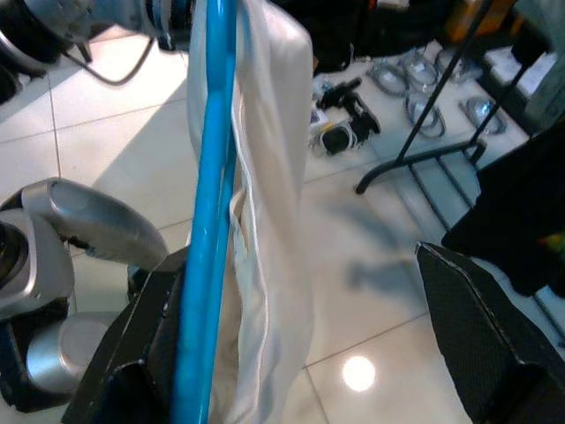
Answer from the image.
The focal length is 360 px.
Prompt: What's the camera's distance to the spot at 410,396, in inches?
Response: 36.1 inches.

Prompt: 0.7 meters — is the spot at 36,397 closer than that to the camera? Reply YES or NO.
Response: YES.

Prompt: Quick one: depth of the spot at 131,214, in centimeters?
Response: 62.1 centimeters.

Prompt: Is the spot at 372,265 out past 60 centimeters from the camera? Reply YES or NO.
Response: YES.

